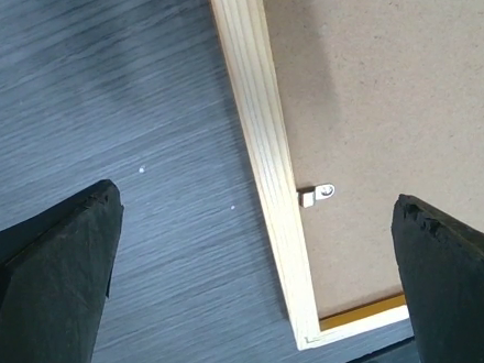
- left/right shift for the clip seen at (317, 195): 26mm right
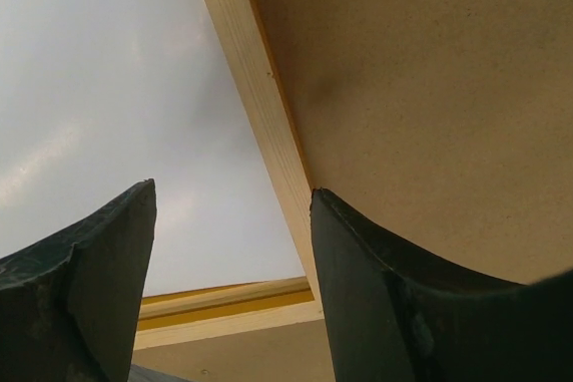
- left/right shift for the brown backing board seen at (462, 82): 97mm right
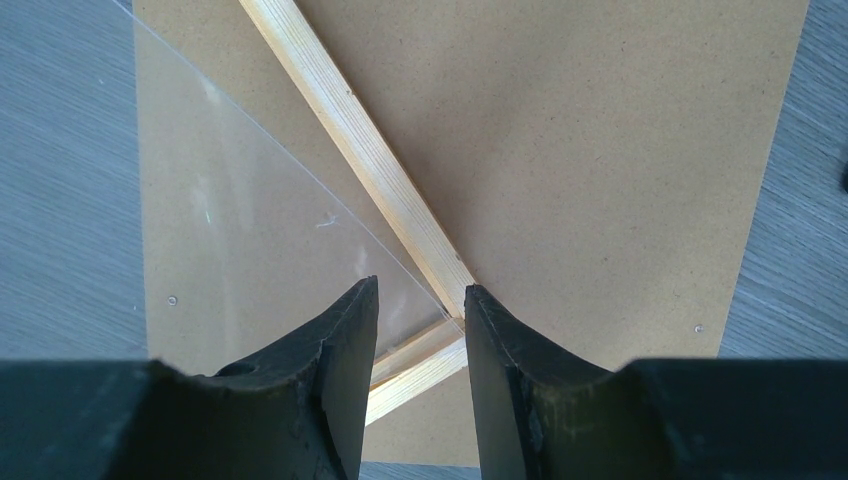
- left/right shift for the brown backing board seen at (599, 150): 87mm right
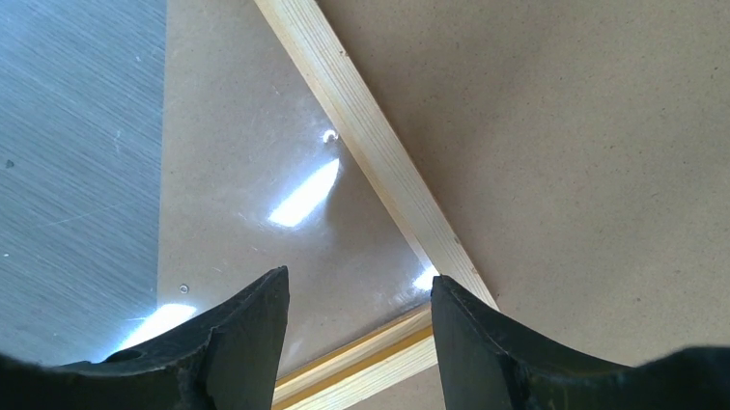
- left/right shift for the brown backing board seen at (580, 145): 97mm right
